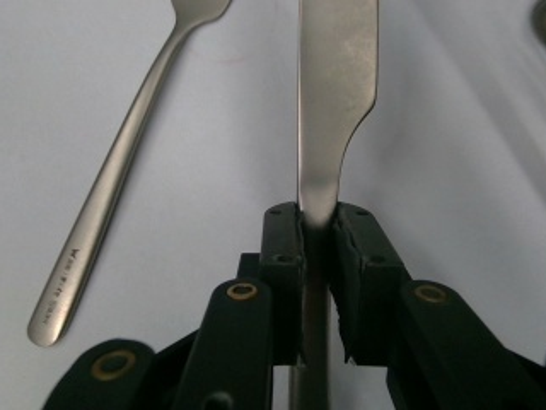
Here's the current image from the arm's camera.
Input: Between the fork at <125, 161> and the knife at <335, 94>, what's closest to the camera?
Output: the knife
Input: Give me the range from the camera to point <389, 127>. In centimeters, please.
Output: 13.3 centimeters
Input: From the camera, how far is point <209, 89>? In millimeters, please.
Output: 136 millimeters
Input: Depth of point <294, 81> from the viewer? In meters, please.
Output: 0.135 meters
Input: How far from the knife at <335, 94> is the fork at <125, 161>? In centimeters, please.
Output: 8.4 centimeters
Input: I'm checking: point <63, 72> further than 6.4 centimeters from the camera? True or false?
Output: true
